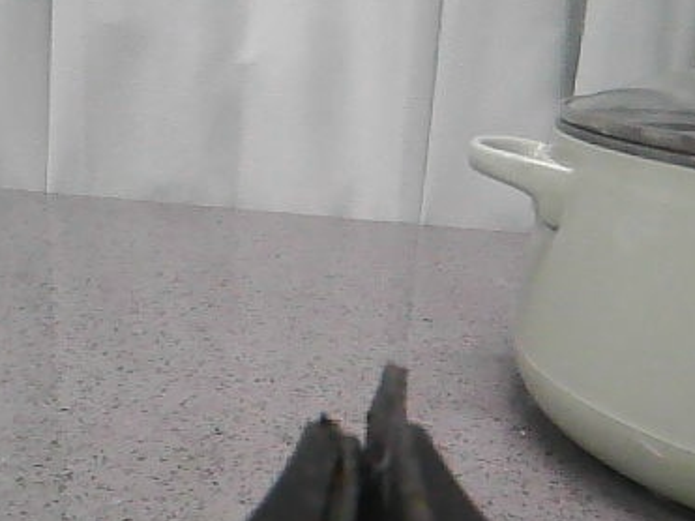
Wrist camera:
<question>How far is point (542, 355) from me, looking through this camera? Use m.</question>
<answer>The camera sees point (542, 355) at a depth of 0.371 meters.</answer>
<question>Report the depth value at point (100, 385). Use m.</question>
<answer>The distance from the camera to point (100, 385) comes out to 0.420 meters.</answer>
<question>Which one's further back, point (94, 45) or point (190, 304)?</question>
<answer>Between point (94, 45) and point (190, 304), the greater distance from the camera belongs to point (94, 45).</answer>
